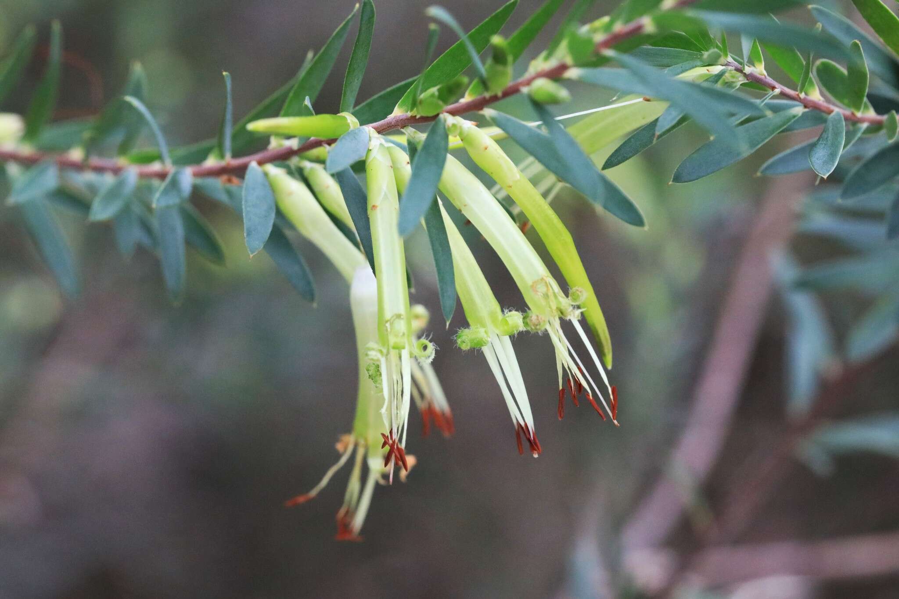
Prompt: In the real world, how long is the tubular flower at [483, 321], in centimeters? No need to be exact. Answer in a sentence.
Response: End to end, the tubular flower at [483, 321] spans about 3 cm.

